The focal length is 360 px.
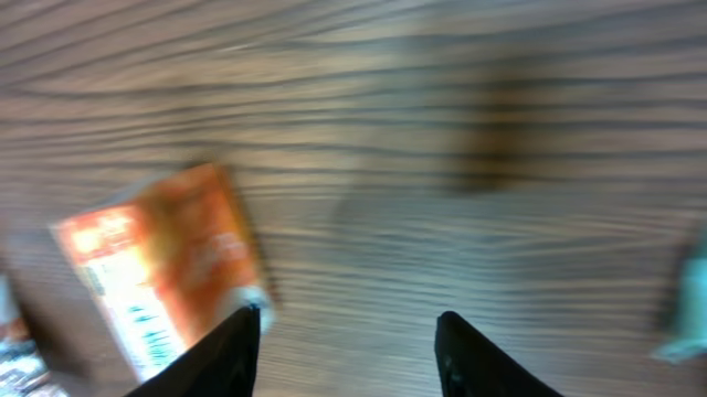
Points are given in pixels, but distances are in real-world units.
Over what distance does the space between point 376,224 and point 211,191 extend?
0.213 feet

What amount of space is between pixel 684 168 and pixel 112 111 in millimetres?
208

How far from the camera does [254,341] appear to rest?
9.3cm

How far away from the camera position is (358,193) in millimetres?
134

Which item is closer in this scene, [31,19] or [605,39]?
[605,39]

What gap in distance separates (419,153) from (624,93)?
0.199ft

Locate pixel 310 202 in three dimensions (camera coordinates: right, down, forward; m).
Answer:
(-0.016, 0.002, 0.141)

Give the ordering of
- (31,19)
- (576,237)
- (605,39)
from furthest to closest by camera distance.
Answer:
1. (31,19)
2. (576,237)
3. (605,39)

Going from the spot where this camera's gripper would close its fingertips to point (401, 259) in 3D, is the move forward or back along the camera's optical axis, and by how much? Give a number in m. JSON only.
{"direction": "forward", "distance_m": 0.044}

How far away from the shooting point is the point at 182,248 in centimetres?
12.0

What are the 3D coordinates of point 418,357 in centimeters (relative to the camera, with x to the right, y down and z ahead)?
(2.9, 6.9, 15.4)

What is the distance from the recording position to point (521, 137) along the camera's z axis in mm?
112

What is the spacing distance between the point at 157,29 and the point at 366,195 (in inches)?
3.95

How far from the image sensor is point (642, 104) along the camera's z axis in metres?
0.100

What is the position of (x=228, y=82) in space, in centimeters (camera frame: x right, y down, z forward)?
(-4.6, -4.3, 13.3)

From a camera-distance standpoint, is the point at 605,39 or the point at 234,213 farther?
the point at 234,213

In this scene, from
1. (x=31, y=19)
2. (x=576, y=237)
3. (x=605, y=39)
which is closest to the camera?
(x=605, y=39)

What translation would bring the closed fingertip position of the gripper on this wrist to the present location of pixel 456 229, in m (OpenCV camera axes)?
(0.038, -0.023, 0.034)

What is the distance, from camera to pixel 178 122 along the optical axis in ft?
0.477

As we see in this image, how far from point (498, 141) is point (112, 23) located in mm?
151

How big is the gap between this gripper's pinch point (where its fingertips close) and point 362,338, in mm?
70

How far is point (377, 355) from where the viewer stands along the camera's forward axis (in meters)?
0.160

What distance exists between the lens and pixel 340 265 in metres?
0.148

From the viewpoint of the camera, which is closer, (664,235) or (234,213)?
(664,235)

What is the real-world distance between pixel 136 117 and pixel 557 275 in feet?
0.577

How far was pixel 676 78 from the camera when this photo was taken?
96mm

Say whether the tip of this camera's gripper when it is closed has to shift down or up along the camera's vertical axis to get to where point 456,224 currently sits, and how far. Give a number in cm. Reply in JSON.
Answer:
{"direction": "up", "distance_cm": 2.5}
